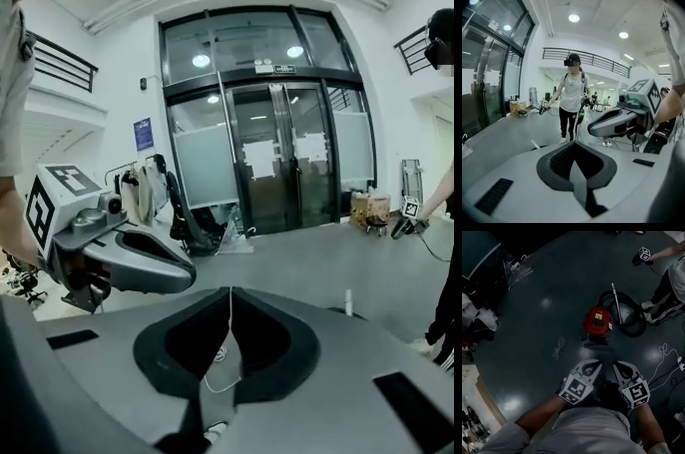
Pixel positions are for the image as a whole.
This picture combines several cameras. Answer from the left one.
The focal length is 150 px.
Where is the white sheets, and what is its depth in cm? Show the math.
Position in the image: (256, 155)
Endpoints: (244, 162), (278, 157)
Size in the image = sqrt((278 - 244)^2 + (162 - 157)^2) = 34 px
Real size: about 53.6 cm
Depth = focal length * real size / size in the image = 150 * 53.6 / 34 = 236.5 cm
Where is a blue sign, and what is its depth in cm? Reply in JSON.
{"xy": [142, 135], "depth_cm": 190.8}
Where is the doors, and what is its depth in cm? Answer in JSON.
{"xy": [261, 183], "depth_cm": 233.4}
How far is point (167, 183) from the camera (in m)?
1.864
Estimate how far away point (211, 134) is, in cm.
219.5
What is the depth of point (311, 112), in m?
1.966
